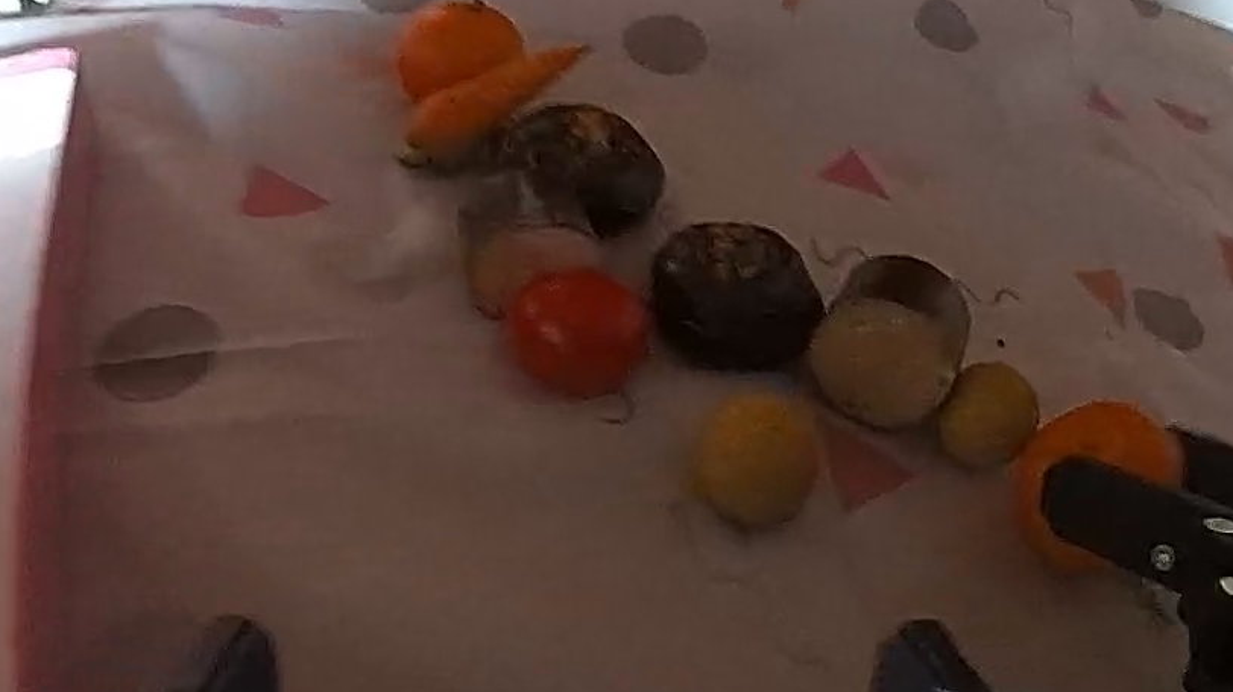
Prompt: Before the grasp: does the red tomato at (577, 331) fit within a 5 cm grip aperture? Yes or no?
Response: Yes

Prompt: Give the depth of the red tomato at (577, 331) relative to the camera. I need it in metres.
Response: 0.201 m

